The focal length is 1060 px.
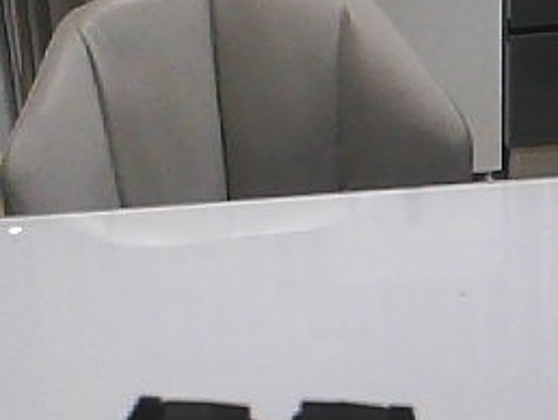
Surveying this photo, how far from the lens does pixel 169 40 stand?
3.823 ft

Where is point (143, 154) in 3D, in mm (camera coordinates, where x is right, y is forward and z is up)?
(-146, 1146, 59)

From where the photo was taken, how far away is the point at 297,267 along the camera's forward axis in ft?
2.464

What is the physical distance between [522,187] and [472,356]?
322 mm

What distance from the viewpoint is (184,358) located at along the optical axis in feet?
2.045

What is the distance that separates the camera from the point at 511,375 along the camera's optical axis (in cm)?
57.0

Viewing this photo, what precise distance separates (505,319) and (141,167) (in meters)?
0.591

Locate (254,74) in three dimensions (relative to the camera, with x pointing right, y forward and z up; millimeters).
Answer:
(-27, 1174, 149)

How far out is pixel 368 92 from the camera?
1129 millimetres

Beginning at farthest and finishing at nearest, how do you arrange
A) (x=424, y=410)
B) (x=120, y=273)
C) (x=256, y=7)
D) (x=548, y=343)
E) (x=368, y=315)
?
1. (x=256, y=7)
2. (x=120, y=273)
3. (x=368, y=315)
4. (x=548, y=343)
5. (x=424, y=410)

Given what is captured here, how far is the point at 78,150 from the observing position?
3.603 ft

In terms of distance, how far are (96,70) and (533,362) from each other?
681 millimetres

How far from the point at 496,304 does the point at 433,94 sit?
1.592 ft

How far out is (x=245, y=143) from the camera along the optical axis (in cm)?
118.1

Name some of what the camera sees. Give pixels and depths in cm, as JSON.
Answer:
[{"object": "grey chairs", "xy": [232, 96], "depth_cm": 118.1}]

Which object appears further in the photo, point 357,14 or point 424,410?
point 357,14

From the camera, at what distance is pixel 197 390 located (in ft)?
1.907

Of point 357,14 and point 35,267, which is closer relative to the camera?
point 35,267
